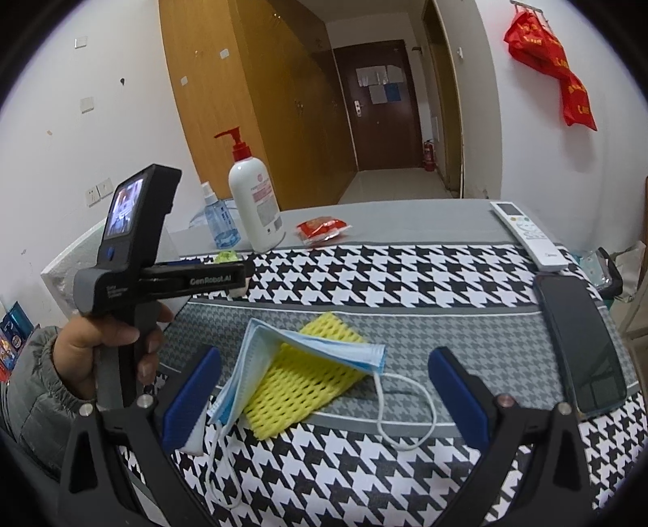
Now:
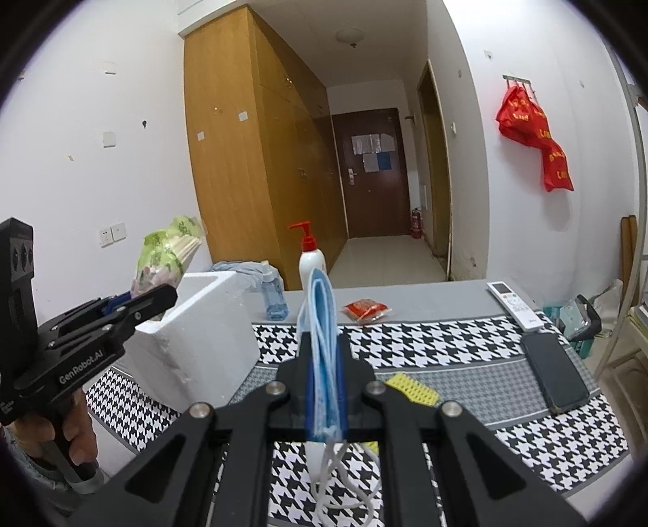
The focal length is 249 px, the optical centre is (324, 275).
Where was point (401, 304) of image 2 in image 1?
[371, 223]
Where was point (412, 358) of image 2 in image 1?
[363, 292]
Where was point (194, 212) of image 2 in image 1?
[184, 155]
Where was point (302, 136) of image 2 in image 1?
[297, 68]
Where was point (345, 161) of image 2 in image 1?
[351, 94]
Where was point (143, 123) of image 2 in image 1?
[121, 81]
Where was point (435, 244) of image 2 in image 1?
[448, 177]
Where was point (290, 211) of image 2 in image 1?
[286, 142]
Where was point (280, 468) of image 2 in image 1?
hidden
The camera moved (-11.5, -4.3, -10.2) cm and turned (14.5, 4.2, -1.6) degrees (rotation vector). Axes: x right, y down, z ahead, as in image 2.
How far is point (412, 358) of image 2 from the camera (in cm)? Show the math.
In image 1: (363, 292)
Lens distortion: too large to triangulate
Estimated depth ≈ 35.2 cm
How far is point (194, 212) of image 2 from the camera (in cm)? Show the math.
In image 1: (184, 155)
Lens distortion: too large to triangulate
Estimated depth ≈ 154.7 cm
